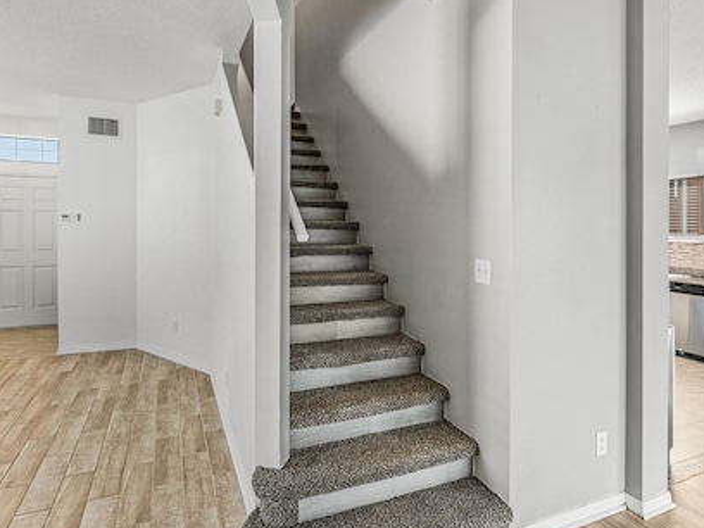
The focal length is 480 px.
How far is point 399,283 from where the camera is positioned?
3177mm

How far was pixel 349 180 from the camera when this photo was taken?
4.02m

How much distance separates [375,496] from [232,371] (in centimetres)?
134

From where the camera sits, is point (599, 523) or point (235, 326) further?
point (235, 326)

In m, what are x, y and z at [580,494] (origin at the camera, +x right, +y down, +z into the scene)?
(1.13, 1.13, 2.43)

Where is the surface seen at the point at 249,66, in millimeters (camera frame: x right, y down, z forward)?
(-1070, -2072, 4942)

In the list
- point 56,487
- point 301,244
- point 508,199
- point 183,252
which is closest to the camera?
point 508,199

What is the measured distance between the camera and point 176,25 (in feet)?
11.1

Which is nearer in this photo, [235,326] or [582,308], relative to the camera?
[582,308]

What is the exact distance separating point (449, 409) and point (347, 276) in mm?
1100

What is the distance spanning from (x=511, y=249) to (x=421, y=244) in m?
0.79

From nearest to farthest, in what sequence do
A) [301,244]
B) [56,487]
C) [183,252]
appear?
[56,487] → [301,244] → [183,252]

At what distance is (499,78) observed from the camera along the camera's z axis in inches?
85.6

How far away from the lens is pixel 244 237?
2.62 metres

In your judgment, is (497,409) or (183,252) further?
(183,252)

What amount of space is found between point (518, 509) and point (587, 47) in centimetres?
221

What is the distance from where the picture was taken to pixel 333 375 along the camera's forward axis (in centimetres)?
271

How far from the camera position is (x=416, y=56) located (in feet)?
9.55

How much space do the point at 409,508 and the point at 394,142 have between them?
216 cm

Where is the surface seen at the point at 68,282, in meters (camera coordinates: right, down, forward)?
(-3.16, 0.19, 5.40)

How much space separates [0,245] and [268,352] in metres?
6.39

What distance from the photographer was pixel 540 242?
222cm

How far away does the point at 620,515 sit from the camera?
2487 mm
